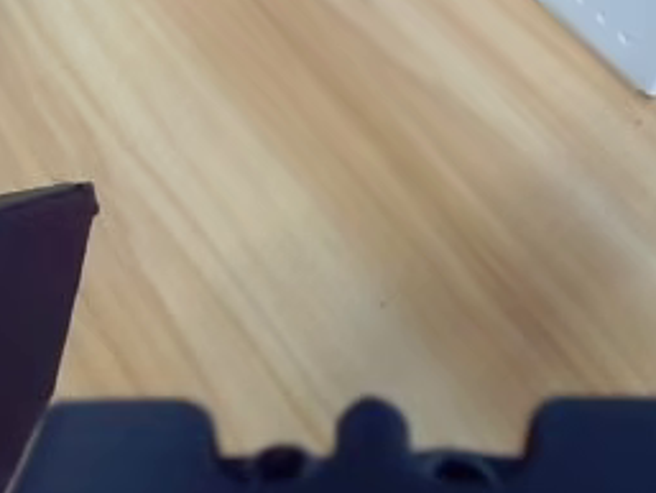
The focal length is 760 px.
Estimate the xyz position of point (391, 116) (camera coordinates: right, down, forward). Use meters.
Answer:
(0.026, -0.053, 0.304)

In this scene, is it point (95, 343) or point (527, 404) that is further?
point (95, 343)

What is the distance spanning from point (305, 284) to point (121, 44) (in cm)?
13.9

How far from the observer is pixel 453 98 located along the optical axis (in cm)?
30.4

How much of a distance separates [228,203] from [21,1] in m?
0.145

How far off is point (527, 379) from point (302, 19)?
6.98 inches

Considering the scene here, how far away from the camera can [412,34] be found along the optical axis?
1.037 feet

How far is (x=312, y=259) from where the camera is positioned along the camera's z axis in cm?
28.8

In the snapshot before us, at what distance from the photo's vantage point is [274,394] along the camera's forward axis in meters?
0.273

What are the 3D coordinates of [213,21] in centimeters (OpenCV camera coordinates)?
(-5.0, -9.8, 33.2)

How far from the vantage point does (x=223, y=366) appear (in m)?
0.279

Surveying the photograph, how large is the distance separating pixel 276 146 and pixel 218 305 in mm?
68

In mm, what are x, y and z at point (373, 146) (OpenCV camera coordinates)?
(18, -40, 301)

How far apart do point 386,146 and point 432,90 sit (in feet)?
0.103

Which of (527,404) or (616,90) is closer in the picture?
(527,404)

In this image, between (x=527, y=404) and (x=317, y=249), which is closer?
(x=527, y=404)

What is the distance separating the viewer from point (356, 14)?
12.74 inches

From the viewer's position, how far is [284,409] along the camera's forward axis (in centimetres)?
27.0

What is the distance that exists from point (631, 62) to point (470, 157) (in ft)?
0.233

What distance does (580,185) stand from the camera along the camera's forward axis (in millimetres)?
284

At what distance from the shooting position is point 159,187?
12.10 inches
